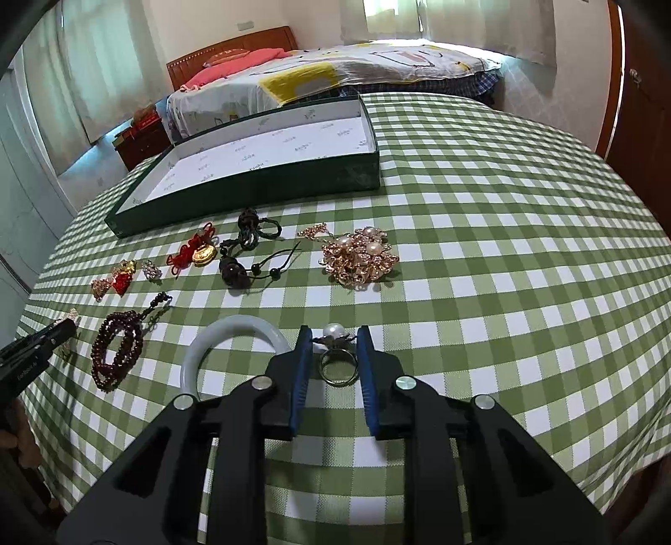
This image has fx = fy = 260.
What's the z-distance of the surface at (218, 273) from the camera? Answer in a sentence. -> It's roughly 6.9 in from the lens.
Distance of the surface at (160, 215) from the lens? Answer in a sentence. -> Its depth is about 8.8 in.
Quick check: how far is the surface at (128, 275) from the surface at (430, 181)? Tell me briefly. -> Somewhere around 11.5 in.
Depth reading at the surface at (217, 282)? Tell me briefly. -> About 6.7 in.
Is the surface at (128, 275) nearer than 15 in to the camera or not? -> yes
